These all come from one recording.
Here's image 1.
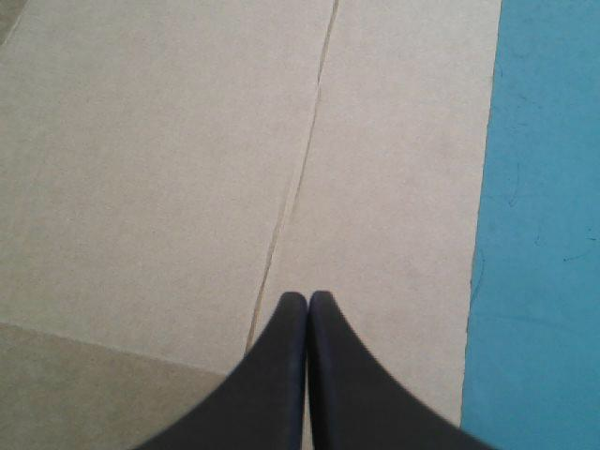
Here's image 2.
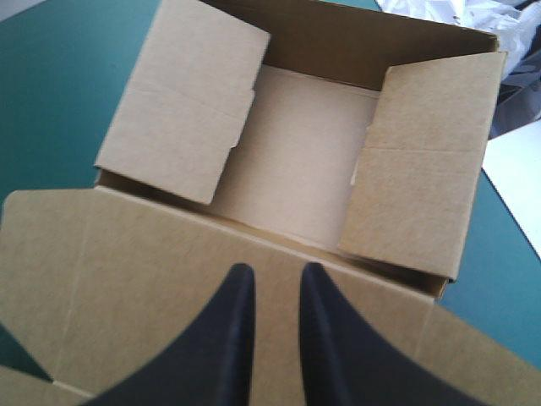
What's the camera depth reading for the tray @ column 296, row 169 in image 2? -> About 42.9 cm
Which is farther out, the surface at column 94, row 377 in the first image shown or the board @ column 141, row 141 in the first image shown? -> The board @ column 141, row 141 in the first image shown
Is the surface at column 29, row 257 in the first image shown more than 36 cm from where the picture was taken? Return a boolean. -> False
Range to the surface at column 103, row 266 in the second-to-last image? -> About 24.0 cm
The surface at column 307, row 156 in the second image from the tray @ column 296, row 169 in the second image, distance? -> About 1.7 cm
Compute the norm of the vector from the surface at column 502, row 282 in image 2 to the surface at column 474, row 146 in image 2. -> About 16.2 cm
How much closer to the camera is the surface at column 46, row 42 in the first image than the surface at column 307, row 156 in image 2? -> 14.3 cm
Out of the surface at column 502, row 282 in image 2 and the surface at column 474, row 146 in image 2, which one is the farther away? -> The surface at column 502, row 282 in image 2
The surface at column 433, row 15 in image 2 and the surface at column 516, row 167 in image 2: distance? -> About 18.6 cm
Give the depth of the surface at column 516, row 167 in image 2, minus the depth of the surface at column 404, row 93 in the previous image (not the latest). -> 14.6 cm
